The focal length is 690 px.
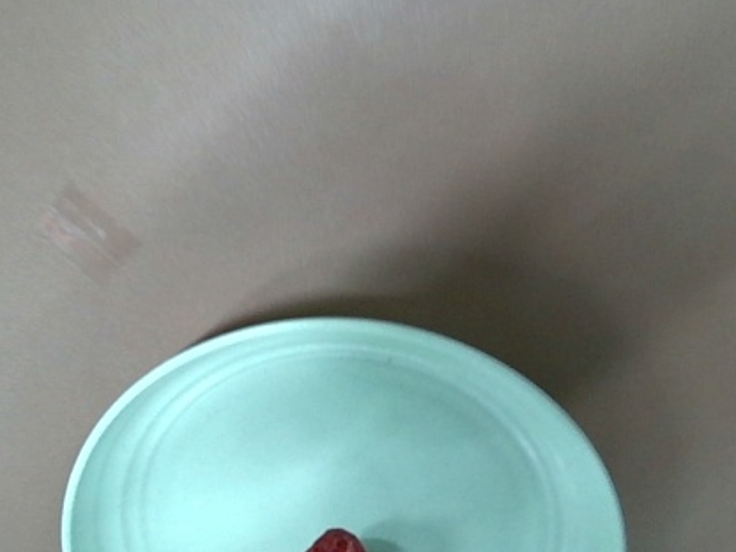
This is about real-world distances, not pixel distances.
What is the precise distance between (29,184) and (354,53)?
11.2 cm

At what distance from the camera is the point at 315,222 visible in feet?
0.73

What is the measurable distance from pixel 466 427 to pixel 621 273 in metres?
0.07

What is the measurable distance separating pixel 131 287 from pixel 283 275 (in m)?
0.05

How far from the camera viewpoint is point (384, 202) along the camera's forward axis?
0.22 meters

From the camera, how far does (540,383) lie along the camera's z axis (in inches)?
9.24

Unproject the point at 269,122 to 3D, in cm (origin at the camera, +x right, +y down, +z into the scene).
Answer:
(-3.0, -4.6, 21.4)

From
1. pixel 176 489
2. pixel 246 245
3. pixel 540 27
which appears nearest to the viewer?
pixel 540 27

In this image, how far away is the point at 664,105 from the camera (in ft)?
0.68

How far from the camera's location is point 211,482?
0.811ft

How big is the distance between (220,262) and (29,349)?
0.08 meters

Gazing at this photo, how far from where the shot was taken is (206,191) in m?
0.22

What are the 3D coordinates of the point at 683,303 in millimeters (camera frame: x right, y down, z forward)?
(104, 9, 225)

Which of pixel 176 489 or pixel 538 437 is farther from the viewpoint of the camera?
pixel 176 489

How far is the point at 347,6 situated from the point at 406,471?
0.15 m

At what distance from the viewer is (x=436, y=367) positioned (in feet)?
0.72

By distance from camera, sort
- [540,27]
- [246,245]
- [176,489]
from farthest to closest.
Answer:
[176,489], [246,245], [540,27]

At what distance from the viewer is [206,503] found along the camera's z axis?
25.1cm

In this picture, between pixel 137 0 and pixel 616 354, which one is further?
pixel 616 354

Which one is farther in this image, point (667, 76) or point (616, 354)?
point (616, 354)

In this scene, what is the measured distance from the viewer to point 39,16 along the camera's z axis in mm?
208

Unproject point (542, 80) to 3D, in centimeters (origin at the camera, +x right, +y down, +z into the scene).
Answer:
(5.1, -5.7, 20.8)

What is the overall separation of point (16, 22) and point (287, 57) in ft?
0.27
